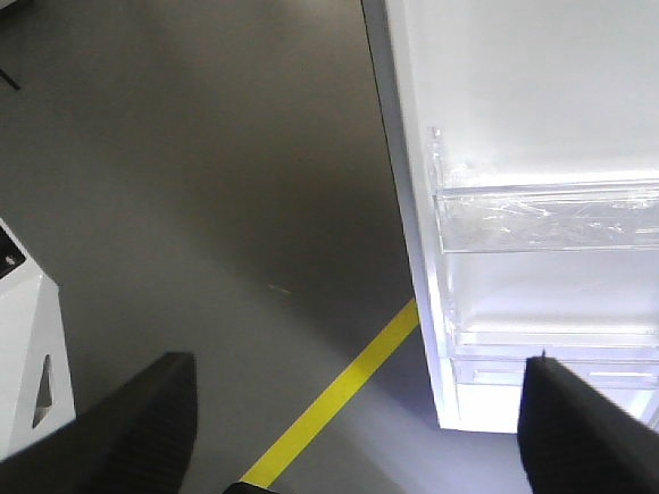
Prompt: In this picture, the fridge is left of the gripper or right?
Response: right

Prompt: how far ahead along the gripper direction is the fridge
(in m)
Response: 0.367 m

